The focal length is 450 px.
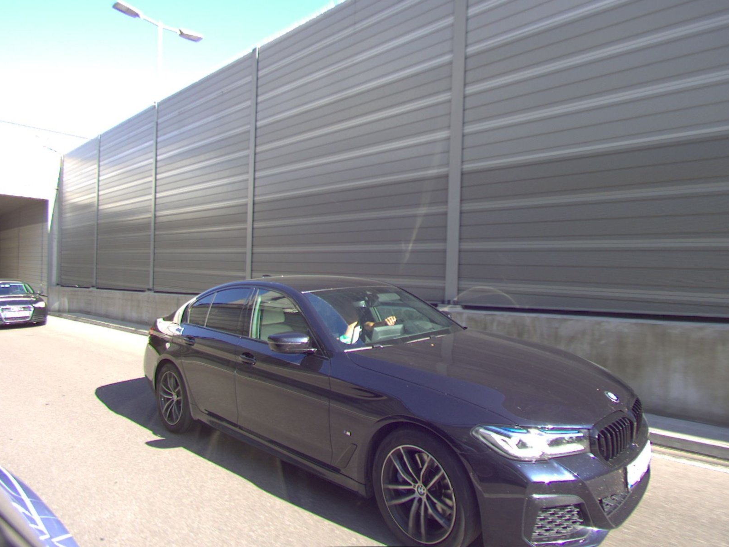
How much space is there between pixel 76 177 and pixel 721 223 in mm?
20696

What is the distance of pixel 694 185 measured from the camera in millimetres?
4150

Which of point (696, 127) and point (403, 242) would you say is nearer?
point (696, 127)

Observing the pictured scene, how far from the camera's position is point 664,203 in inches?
170

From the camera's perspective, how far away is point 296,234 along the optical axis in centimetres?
836

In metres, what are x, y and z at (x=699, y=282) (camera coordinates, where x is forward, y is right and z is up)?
(4.12, 3.14, -0.08)

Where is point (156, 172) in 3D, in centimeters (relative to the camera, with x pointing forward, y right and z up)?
(1283, -574, 270)

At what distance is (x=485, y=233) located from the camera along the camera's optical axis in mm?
5645

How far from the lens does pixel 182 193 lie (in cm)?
1170

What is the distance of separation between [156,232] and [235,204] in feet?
13.3

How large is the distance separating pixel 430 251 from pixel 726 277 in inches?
130

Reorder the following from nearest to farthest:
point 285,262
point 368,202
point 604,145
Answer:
point 604,145
point 368,202
point 285,262

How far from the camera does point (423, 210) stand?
6317mm

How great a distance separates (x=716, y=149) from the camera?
3994 mm

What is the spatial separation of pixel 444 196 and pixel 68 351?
8279 millimetres

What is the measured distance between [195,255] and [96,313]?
6.82 metres

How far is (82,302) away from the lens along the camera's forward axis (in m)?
16.7

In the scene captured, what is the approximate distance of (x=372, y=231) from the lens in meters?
7.01

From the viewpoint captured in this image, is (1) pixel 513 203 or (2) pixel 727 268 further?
(1) pixel 513 203

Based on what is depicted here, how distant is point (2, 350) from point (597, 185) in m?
11.4

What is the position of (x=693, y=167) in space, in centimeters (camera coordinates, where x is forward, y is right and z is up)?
(412, 308, 96)

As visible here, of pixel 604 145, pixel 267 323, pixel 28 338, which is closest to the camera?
pixel 604 145

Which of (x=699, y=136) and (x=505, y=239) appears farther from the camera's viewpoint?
(x=505, y=239)
